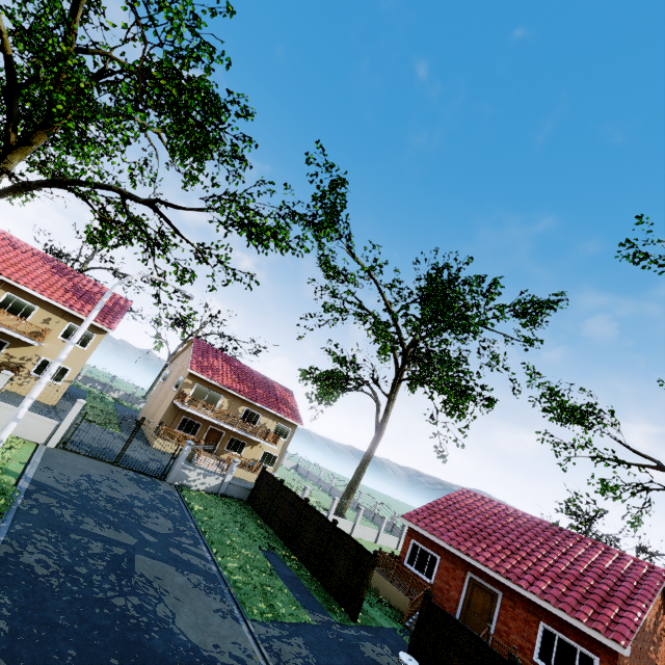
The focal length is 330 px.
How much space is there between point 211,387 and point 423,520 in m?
21.3

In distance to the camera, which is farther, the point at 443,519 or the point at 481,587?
the point at 443,519

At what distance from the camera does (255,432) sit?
30.7m

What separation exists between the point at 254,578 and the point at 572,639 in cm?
1274

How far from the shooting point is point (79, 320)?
84.3ft

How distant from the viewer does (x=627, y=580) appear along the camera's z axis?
14.7m

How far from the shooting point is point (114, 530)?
39.1 feet

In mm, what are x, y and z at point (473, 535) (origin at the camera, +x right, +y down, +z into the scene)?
(7715, 11131, 18219)

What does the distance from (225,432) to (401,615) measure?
70.0ft

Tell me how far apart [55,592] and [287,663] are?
6314mm

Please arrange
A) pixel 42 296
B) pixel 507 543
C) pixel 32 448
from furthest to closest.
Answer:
1. pixel 42 296
2. pixel 507 543
3. pixel 32 448

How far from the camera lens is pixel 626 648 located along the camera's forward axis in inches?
458

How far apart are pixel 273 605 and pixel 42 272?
28.8 metres

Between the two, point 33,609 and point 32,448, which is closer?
point 33,609

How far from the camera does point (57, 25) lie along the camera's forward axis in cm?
973

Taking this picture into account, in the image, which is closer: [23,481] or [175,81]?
[23,481]

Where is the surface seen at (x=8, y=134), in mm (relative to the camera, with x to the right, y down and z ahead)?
(-12974, -7934, 13328)

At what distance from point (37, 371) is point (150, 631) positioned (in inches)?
940

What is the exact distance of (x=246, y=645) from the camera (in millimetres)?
9320

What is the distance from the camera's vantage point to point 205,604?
10.2 m

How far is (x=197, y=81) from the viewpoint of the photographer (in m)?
8.69

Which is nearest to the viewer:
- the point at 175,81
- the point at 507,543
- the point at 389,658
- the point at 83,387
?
the point at 389,658

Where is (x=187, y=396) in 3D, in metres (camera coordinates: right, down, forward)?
(-11.93, 5.26, 27.38)
